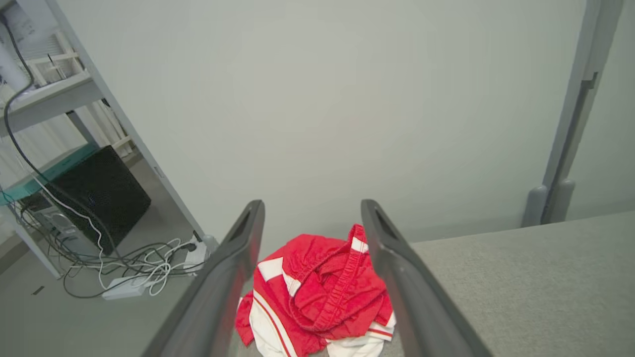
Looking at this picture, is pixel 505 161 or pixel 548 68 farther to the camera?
pixel 505 161

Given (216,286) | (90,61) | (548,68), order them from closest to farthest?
(216,286)
(548,68)
(90,61)

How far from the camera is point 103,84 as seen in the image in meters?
0.584

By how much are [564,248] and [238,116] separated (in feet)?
2.213

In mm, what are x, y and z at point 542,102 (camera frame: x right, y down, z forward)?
(503, -198, 520)

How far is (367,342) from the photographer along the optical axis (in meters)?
0.291

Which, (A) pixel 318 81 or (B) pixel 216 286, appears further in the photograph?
(A) pixel 318 81

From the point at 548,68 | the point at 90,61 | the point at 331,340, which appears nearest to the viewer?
the point at 331,340

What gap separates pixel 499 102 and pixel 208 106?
680 mm

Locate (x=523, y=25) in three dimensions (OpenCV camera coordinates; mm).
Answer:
(406, -327, 452)

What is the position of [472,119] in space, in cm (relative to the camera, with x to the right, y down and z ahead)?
(35.6, -16.5, 55.2)

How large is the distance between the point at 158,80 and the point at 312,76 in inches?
14.71

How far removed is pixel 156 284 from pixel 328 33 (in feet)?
4.111

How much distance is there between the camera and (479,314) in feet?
0.977

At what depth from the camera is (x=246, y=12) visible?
1.609 feet

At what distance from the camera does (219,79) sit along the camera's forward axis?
1.845 ft

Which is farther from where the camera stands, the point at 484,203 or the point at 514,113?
the point at 484,203

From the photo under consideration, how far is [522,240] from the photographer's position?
378 millimetres

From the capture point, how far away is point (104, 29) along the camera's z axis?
1.721 ft

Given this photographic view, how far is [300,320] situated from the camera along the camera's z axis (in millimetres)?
332

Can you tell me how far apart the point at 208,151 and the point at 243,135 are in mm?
119

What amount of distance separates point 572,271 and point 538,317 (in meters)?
0.097

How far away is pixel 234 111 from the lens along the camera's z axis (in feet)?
1.957
